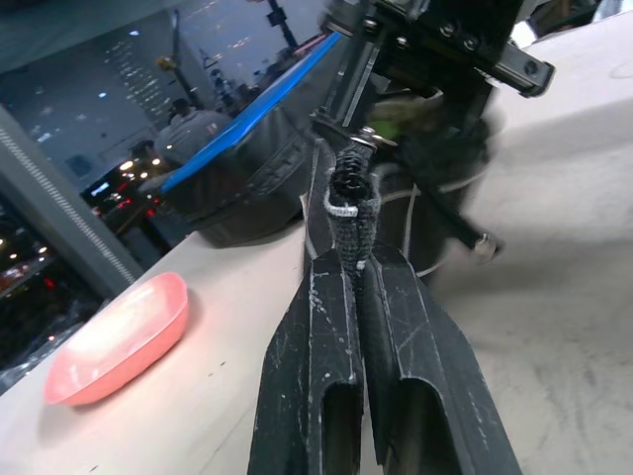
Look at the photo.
(1) Depth check: which is nearer the camera, the spot at (285, 366) or the spot at (563, 421)? Reply in plain English.
Solution: The spot at (285, 366), by the look of it.
(2) How far does the spot at (599, 244) lie from the point of view of this shot? Reply in plain English.
Solution: 21.8 centimeters from the camera.
(3) Tell which is farther away: the spot at (219, 197) or the spot at (546, 331). Reply in plain English.
Solution: the spot at (219, 197)
(4) Quick one: depth of the spot at (584, 404)? Reply in plain English.
Solution: Depth: 15.9 centimeters.
(5) How far is the spot at (227, 247) from me, looking through this camera? Reply in plain English.
Solution: I'd estimate 52.2 centimeters.
(6) how far apart the spot at (285, 366) and the spot at (563, 421)
Reply in plain English.
Solution: Looks like 15.2 centimeters.
